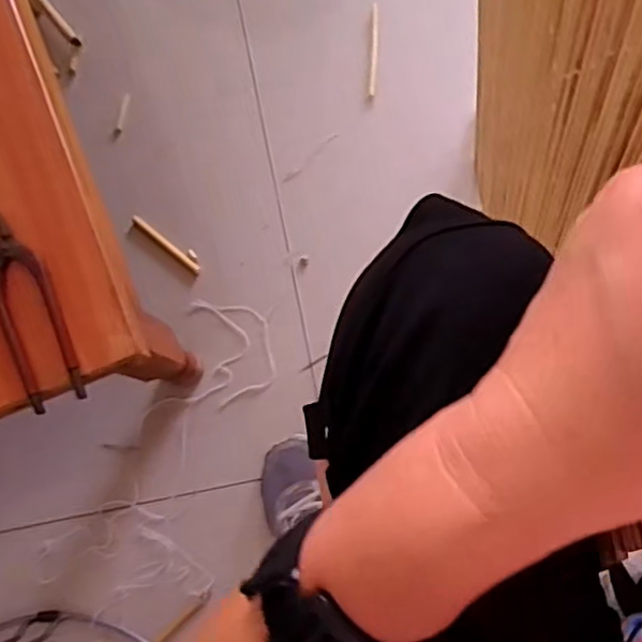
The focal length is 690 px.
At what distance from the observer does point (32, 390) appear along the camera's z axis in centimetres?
53.2

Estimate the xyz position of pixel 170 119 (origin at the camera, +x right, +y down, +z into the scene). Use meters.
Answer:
(-0.159, -0.211, 0.832)

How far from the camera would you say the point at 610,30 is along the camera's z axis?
0.337 meters

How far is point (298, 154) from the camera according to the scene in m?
0.795

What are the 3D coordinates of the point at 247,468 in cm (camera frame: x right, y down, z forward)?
(-7.5, 16.6, 73.4)

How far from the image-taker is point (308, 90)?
808 mm

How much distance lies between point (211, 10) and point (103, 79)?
143 mm

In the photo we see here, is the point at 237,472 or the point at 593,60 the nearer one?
the point at 593,60

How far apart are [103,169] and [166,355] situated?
0.256m

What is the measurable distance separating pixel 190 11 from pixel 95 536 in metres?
0.591

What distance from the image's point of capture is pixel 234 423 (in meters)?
0.738

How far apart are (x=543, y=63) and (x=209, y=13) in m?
0.517

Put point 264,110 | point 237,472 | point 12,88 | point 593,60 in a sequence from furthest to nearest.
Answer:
point 264,110
point 237,472
point 12,88
point 593,60

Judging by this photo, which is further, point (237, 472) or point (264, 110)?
point (264, 110)

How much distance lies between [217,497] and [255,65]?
47.5 cm

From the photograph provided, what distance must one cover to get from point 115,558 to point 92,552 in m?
0.027

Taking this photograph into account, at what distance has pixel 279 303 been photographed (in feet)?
2.505

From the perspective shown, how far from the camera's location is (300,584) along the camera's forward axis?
0.197 m

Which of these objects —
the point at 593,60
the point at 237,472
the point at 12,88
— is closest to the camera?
the point at 593,60

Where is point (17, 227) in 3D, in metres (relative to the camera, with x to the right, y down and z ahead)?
(-0.224, -0.062, 0.562)

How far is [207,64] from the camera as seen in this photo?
83.6cm

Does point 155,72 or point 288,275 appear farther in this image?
point 155,72

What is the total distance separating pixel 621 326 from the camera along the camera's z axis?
14.7 centimetres
